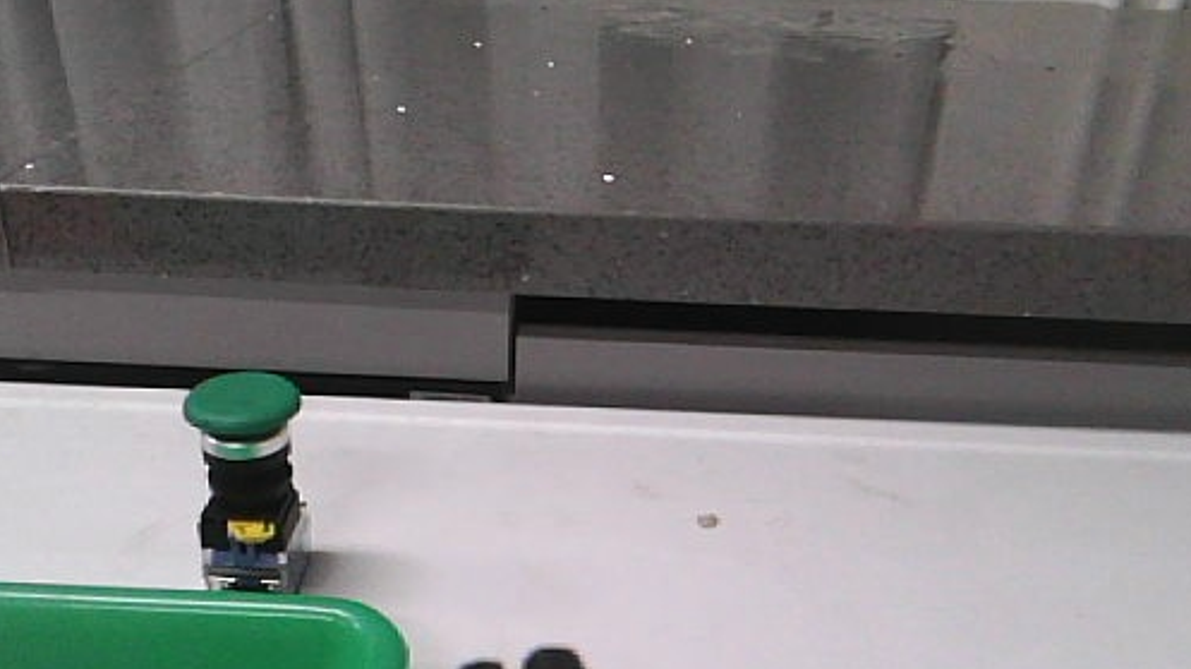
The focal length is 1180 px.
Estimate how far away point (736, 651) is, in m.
0.401
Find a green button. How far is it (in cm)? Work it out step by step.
Location: (245, 404)
Opposite edges: (185, 405), (300, 405)
Size in the image = 300 - 185 = 115 px
Real size ≈ 3.7 cm
Distance from the camera = focal length * real size / size in the image = 1180 * 3.7 / 115 = 38.0 cm
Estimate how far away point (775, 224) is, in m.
0.496
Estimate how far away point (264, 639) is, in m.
0.371
